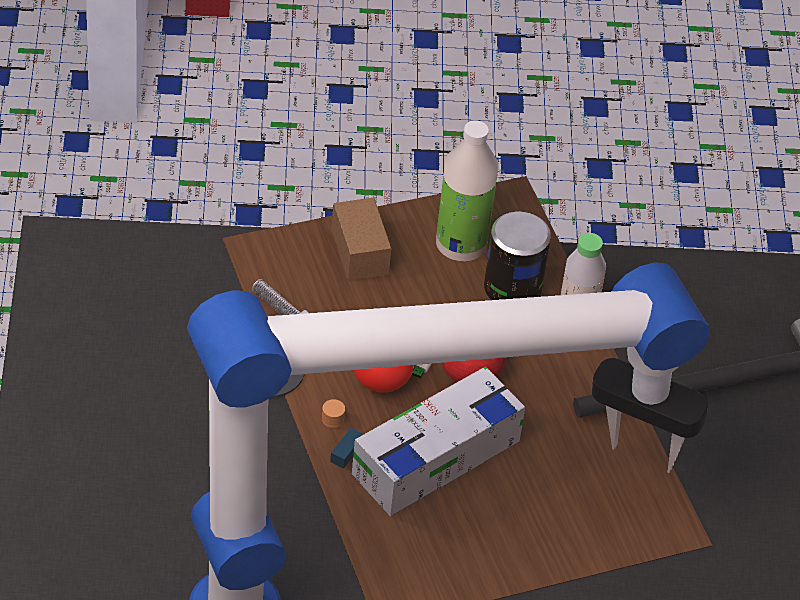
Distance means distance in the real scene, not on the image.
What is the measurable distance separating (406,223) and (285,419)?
1.191ft

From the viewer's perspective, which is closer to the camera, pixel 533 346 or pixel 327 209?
pixel 533 346

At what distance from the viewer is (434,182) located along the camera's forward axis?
476.6 cm

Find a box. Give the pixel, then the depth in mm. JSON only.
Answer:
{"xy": [361, 238], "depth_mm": 3388}

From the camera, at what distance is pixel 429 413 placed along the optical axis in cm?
318.7

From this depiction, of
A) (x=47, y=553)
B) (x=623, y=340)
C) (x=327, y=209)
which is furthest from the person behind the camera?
(x=327, y=209)

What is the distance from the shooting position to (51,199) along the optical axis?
4.675 meters

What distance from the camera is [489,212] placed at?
3396 mm

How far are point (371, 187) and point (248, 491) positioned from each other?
1.967 meters

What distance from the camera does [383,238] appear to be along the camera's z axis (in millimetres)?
3390

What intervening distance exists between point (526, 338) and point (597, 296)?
0.352ft

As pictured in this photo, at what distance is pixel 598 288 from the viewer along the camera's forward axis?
333.0 centimetres

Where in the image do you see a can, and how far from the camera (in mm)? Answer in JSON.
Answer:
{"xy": [517, 256], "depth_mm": 3316}

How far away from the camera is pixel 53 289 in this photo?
336.6cm

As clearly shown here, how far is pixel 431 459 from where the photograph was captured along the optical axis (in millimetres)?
3142

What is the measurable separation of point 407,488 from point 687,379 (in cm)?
40.0

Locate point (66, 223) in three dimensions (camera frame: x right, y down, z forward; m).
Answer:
(-0.428, -0.098, 3.441)

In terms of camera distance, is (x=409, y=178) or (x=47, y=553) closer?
(x=47, y=553)

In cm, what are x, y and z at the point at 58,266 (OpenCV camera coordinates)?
(-43.2, -4.2, 339.2)
